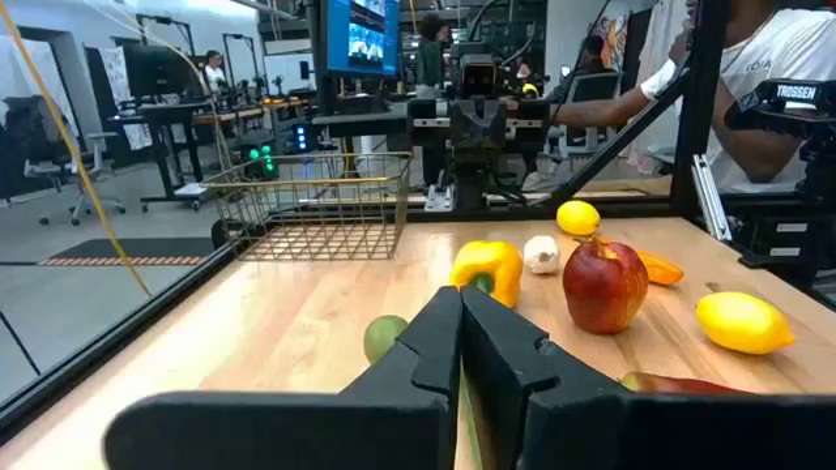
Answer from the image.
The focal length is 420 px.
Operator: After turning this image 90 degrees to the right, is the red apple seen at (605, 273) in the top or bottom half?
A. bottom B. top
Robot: A
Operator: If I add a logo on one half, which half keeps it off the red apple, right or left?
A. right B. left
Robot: B
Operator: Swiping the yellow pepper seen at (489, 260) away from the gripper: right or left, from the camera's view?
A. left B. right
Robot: B
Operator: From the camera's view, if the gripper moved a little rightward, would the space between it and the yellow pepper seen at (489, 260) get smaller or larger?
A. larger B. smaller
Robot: B
